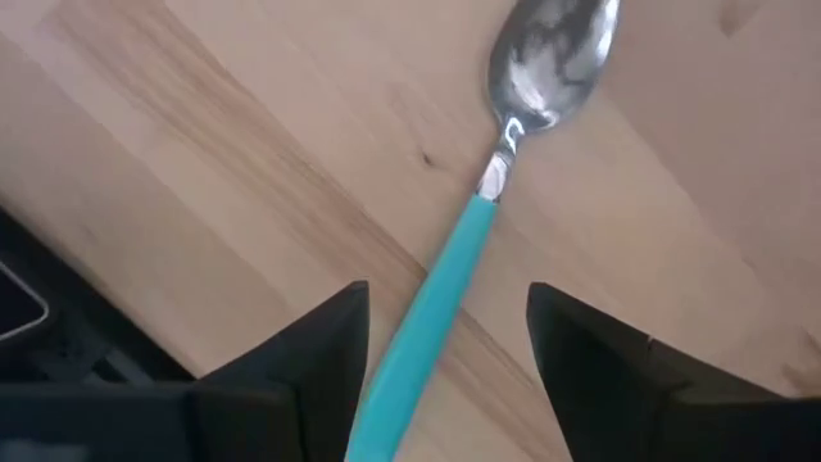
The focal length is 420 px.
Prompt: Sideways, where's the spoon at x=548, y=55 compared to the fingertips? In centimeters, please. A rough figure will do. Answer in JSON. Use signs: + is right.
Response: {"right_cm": 4}

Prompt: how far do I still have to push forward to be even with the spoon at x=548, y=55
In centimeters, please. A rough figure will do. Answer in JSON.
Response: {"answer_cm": 7}

